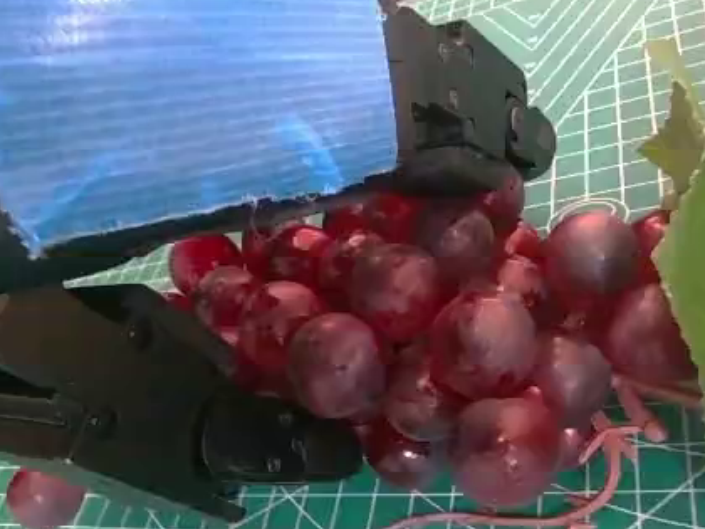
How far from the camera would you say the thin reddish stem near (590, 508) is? 123 mm
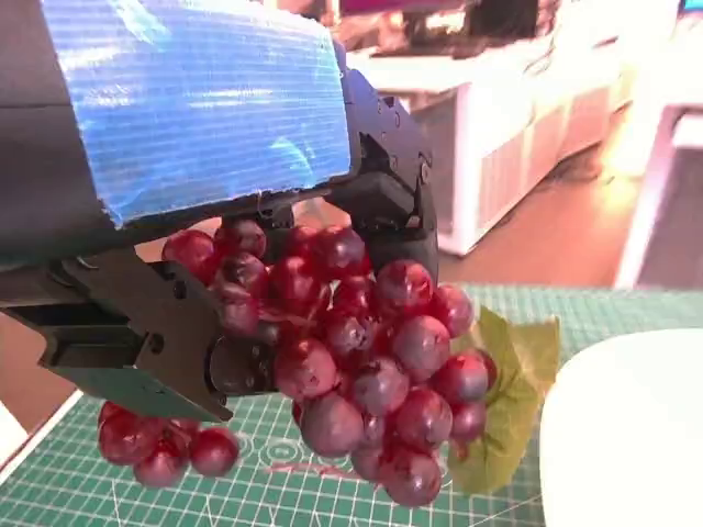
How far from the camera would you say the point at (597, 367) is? 215 mm
